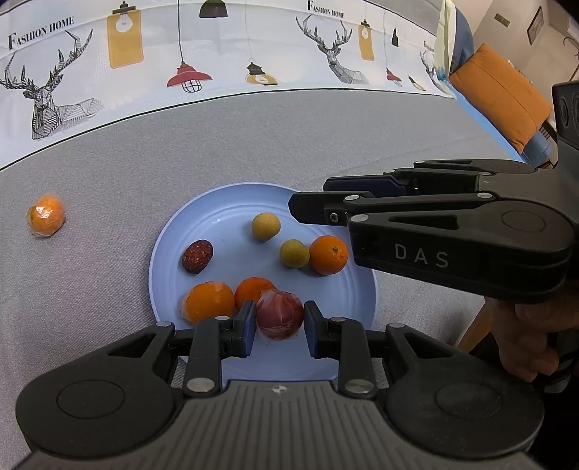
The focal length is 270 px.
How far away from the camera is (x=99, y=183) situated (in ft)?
0.82

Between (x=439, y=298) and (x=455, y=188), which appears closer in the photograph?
(x=455, y=188)

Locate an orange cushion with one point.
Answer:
(503, 98)

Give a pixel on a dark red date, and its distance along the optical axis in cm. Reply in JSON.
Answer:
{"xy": [196, 255], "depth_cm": 22.0}

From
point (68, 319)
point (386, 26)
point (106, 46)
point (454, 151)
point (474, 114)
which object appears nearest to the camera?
point (68, 319)

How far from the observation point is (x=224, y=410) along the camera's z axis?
5.3cm

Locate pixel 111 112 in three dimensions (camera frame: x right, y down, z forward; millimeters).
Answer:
(-253, -192, 308)

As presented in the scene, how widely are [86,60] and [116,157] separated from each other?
228 mm

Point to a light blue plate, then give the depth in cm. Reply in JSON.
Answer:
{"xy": [224, 202], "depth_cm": 26.0}

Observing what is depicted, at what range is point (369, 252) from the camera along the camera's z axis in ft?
0.32

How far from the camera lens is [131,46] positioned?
309 millimetres

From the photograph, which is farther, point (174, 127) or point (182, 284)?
point (174, 127)

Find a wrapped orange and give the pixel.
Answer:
(47, 220)

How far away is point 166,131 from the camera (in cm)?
31.6

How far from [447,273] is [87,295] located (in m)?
0.25

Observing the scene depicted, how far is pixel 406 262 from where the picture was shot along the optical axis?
87 millimetres

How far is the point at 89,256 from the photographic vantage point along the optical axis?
8.14 inches

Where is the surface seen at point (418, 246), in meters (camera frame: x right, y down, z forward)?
(0.045, 0.001, 0.081)

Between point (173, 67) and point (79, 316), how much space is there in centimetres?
40.9

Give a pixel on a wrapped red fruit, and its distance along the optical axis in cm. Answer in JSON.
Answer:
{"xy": [279, 313], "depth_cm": 13.6}

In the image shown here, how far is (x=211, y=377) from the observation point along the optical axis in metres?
0.06

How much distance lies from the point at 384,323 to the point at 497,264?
21.1 centimetres
